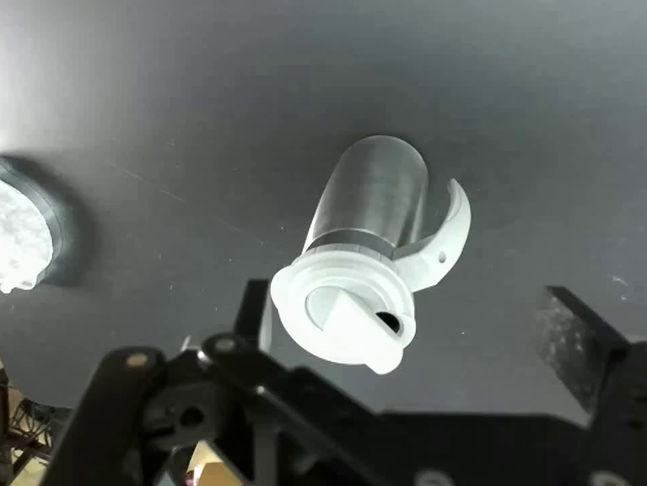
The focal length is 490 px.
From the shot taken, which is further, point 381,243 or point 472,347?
point 472,347

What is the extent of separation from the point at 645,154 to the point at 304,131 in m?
0.32

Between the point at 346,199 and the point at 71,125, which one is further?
the point at 71,125

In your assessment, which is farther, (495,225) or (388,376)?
(388,376)

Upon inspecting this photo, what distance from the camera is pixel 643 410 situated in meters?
0.09

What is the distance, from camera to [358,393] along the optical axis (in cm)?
67.4

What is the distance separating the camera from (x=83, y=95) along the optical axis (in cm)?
53.8

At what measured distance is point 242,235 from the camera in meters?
0.59

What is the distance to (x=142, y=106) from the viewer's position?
0.53 m

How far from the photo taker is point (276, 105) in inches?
19.70

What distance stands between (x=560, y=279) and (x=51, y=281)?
654 millimetres

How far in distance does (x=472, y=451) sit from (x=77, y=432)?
6.9cm

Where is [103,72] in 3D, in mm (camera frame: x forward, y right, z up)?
(521, -234, 181)

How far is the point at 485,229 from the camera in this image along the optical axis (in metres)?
0.52

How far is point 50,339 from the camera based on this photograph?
0.75 metres

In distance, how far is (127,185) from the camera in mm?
585

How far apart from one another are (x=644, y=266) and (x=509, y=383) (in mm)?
207

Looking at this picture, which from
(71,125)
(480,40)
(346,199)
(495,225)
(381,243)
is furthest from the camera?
(71,125)

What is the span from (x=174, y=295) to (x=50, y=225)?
17.9 centimetres

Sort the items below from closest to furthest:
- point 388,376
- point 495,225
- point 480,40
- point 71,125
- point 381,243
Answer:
point 381,243 → point 480,40 → point 495,225 → point 71,125 → point 388,376

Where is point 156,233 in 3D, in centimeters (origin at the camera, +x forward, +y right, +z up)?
(61.1, -20.9, 1.2)

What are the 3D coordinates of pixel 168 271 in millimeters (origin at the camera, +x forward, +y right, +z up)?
(636, -202, -37)

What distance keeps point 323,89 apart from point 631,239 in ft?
1.10
